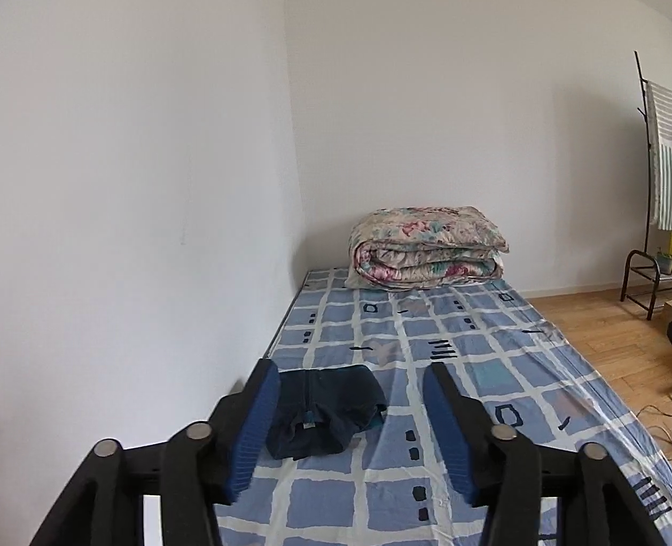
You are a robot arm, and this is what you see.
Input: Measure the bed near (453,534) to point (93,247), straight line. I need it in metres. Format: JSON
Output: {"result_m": 0.710}
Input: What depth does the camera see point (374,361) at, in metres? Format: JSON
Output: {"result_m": 0.940}
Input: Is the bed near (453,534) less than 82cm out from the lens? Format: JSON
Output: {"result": true}
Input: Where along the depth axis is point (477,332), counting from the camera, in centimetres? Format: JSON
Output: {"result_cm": 102.0}
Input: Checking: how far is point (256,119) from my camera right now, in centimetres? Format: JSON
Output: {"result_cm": 109.3}
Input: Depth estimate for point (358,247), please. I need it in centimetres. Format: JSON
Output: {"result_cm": 138.3}
